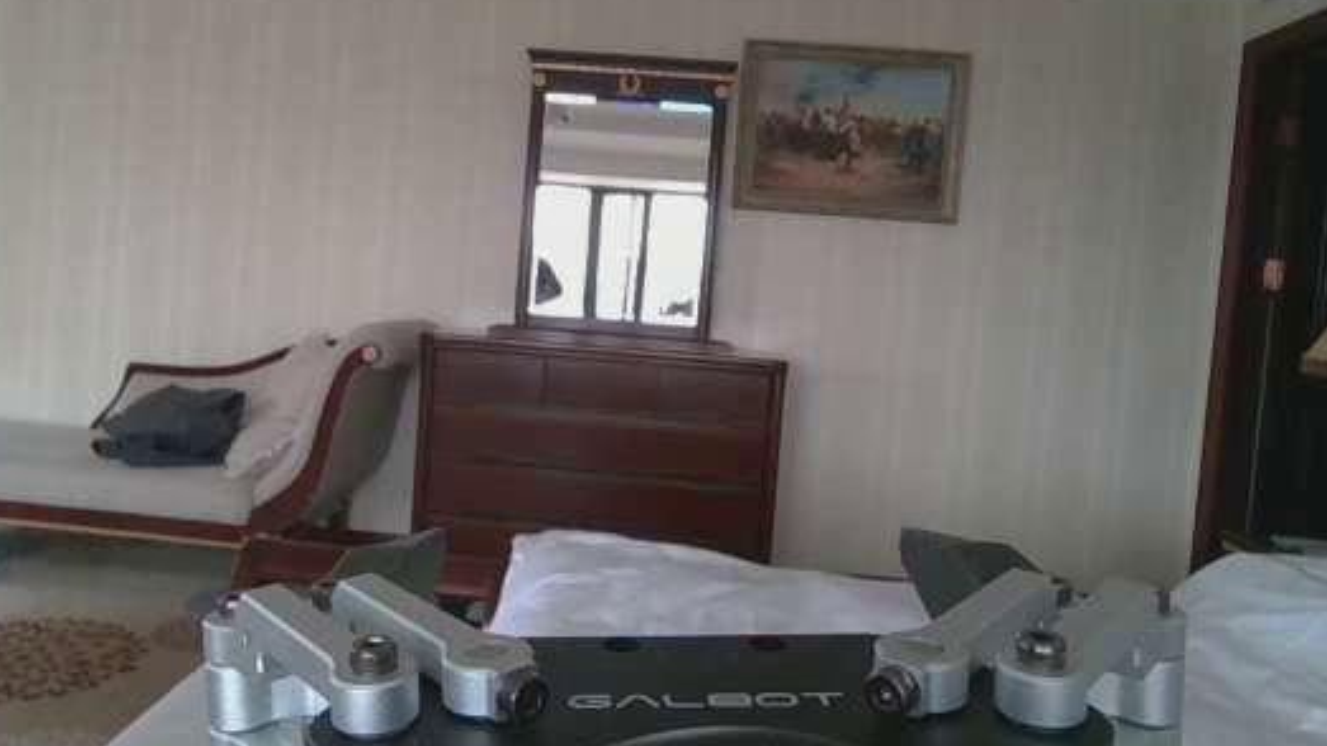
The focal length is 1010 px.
How about the black cloth located at (173, 427), does it exceed 0.1 m across?
Yes
Actual length of the black cloth located at (173, 427), please. Reply in plain English.
I'd put the black cloth located at (173, 427) at 0.42 m.
Report the depth value at the black cloth located at (173, 427). Reply in plain English.
3.09 m.
Quick check: how far is the black cloth located at (173, 427) from the dresser located at (625, 435)? Reply in plain English.
The distance is about 1.40 m.
